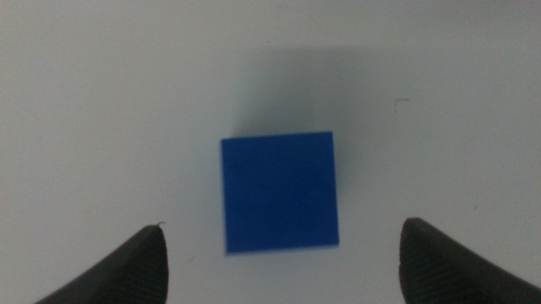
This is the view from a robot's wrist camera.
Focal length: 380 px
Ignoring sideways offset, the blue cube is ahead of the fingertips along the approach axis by 5.1 centimetres.
